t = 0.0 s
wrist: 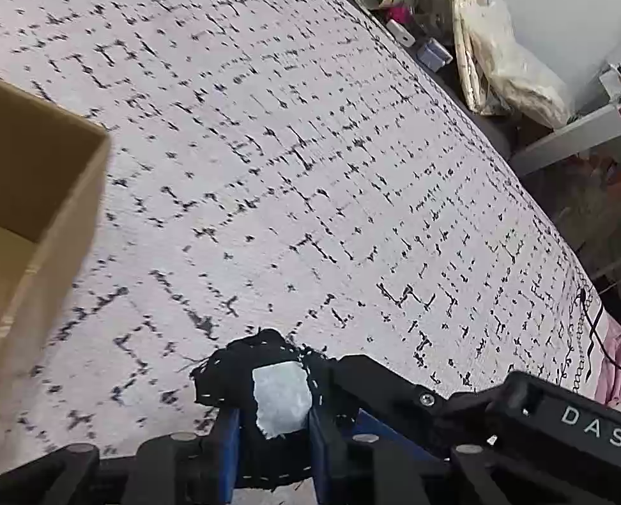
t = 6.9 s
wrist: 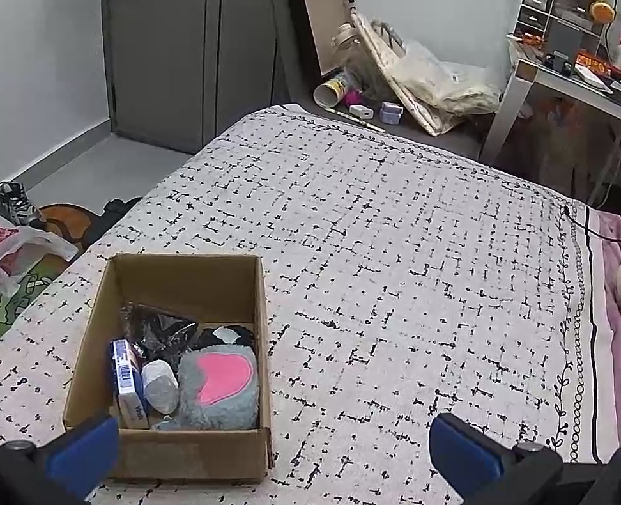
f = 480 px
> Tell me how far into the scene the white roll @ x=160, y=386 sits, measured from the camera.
about 0.392 meters
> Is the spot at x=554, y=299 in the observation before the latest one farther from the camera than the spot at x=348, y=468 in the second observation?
yes
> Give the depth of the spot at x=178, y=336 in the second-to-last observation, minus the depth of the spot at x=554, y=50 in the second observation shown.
-0.518 meters
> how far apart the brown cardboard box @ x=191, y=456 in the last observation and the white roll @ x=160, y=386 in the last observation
about 0.088 meters
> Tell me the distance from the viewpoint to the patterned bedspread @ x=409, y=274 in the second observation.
about 0.595 meters
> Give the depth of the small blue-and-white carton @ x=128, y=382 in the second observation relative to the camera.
about 0.368 meters
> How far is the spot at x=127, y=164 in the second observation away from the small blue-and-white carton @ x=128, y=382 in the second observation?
about 1.450 meters
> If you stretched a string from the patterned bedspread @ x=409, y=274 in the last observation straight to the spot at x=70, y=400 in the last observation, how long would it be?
about 0.425 meters
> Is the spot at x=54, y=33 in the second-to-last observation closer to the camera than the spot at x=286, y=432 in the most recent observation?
yes
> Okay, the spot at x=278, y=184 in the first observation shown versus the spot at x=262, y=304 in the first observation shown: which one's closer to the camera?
the spot at x=262, y=304 in the first observation shown
